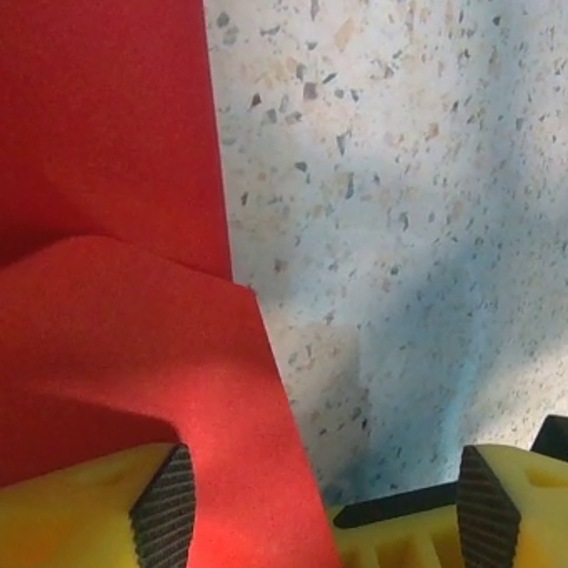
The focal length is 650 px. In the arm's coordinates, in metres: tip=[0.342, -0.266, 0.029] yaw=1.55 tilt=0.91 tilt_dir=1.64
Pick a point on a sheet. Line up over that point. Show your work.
Sheet: pixel (0, 89)
Spot straight below the gripper: (262, 440)
Error right in the picture ≈ -0.028 m
Error up in the picture ≈ 0.057 m
Picture right, in the arm's axes = (cos(yaw), sin(yaw)) = (cos(1.55), sin(1.55)) = (0.021, 1.000)
Picture up, in the arm's axes = (-sin(yaw), cos(yaw)) = (-1.000, 0.021)
Move = error right × picture right + error up × picture up = -0.028 × (0.021, 1.000) + 0.057 × (-1.000, 0.021) = (-0.058, -0.027) m
Target = tip + move = (0.342, -0.266) + (-0.058, -0.027) = (0.284, -0.293) m
Length of the move = √((-0.058)² + (-0.027)²) = 0.064 m
Already lined up (within 0.02 m)? 0.064 ≥ 0.02, so no
